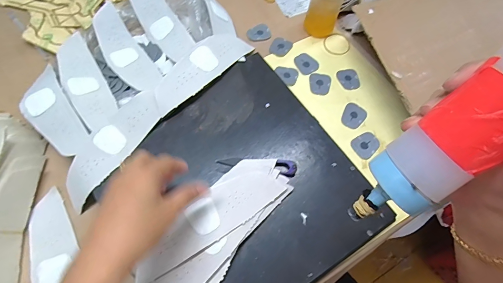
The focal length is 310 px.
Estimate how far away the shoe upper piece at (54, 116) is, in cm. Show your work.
Opposite edges: (33, 83), (72, 156)
Actual span ≈ 11.3 cm
Span in the image = √((72 - 33)² + (156 - 83)²) = 83 px
Distance from the camera = focal length · actual span / span in the image = 310 · 11.3 / 83 = 42.2 cm
